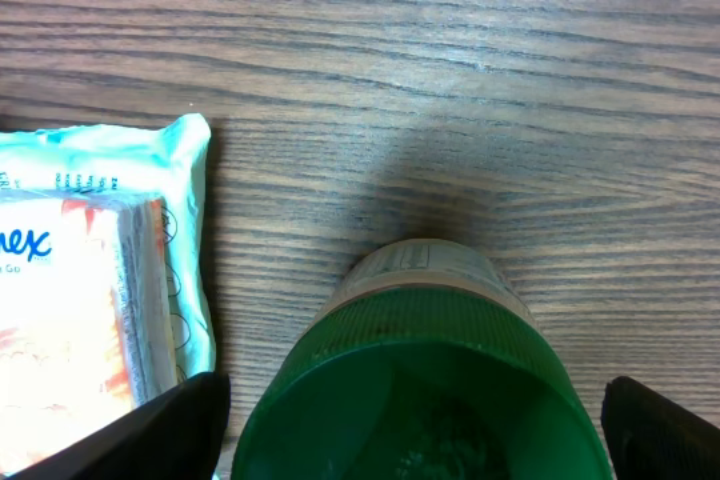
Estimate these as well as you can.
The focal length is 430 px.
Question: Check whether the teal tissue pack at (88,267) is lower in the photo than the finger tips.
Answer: No.

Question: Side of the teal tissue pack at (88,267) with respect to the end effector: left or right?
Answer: Left.

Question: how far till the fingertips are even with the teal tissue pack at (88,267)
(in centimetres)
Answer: 1.9 cm.

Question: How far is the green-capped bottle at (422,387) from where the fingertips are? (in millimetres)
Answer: 23 mm.

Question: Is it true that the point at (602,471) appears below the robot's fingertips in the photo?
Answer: Yes.

